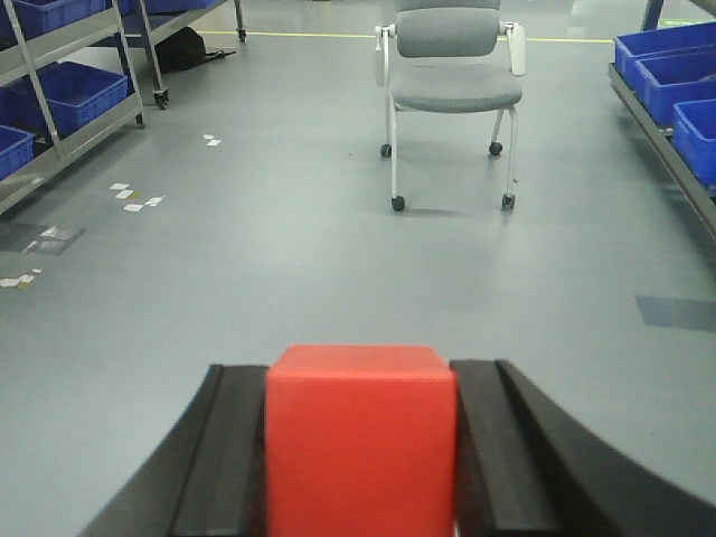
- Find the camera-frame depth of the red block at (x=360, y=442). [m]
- about 0.094 m
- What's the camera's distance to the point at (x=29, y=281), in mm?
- about 1810 mm
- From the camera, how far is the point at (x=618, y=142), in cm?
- about 241.8 cm
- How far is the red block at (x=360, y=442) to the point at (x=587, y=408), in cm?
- about 136.8 cm
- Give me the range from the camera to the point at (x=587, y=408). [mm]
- about 1309 mm
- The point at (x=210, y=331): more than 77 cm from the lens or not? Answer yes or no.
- yes
